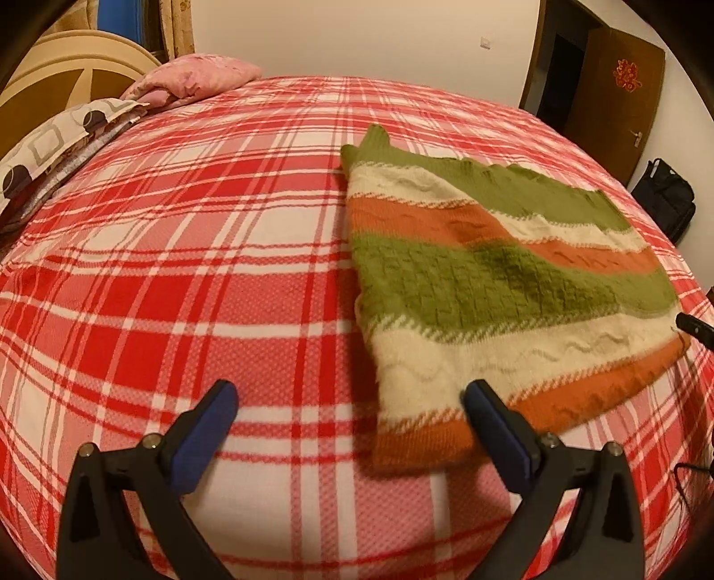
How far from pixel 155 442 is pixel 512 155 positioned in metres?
0.508

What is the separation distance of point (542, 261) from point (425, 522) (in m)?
0.142

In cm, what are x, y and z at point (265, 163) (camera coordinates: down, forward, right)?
(-13.9, 23.6, -8.2)

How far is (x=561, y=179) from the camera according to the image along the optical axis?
30.6cm

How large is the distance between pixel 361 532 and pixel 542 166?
20.20 inches

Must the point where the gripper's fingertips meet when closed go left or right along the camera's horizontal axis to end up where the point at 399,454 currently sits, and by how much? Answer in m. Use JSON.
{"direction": "right", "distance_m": 0.018}

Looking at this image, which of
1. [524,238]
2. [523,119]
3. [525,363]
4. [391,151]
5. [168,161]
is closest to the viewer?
[525,363]

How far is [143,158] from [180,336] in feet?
1.137

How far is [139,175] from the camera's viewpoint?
0.237m

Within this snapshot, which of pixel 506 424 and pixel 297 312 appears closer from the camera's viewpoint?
pixel 506 424

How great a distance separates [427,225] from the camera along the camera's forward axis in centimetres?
14.6

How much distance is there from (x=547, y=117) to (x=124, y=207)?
14.489 ft

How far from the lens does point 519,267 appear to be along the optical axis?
0.126 m

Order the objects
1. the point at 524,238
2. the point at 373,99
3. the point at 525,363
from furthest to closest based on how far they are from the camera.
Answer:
the point at 373,99 → the point at 524,238 → the point at 525,363

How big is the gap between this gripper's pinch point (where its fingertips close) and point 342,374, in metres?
0.018

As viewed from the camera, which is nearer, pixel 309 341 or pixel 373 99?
pixel 309 341

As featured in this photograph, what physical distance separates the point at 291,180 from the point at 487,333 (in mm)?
193

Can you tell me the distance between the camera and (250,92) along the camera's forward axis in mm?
551

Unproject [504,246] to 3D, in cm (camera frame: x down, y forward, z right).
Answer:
(-3.2, 13.1, 8.6)

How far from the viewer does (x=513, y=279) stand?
126mm

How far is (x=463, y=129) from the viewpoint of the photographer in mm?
401

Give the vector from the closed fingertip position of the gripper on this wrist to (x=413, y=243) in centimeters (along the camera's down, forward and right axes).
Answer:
(-6.6, 0.6, 3.3)

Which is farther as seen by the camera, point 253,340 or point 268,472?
point 253,340

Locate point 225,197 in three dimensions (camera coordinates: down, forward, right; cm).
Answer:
(-8.8, 19.8, -10.3)

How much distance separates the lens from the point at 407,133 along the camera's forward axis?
323 mm

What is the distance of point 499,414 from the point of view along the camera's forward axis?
77mm

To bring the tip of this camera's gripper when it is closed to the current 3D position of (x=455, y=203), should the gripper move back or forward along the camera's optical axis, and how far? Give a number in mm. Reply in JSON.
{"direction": "forward", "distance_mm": 24}
